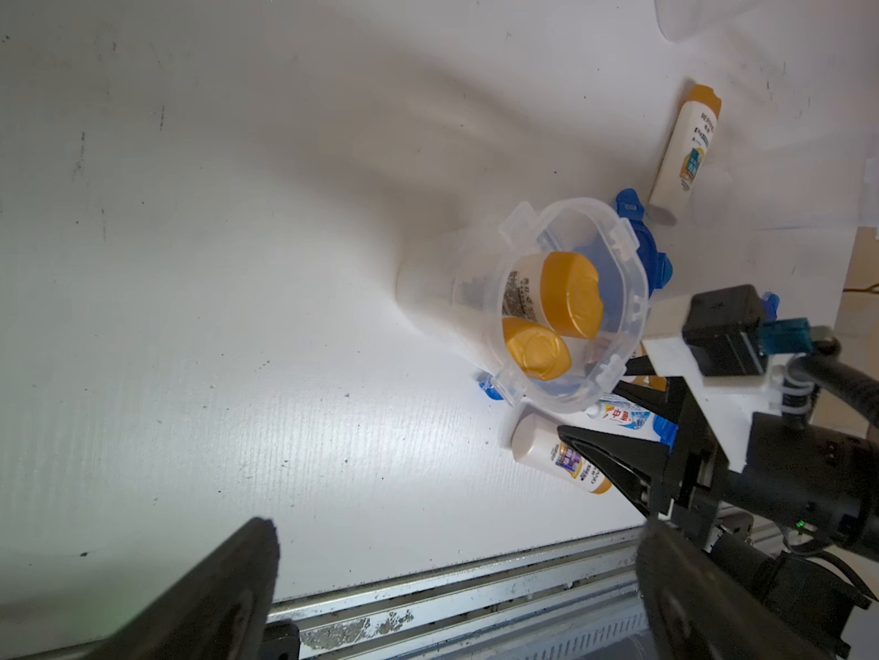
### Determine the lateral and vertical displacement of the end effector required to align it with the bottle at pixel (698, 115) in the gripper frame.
219 millimetres to the right; 100 millimetres up

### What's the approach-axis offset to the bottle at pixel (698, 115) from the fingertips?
315 millimetres

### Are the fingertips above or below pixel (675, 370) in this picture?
below

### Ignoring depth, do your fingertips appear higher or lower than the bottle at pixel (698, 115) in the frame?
lower

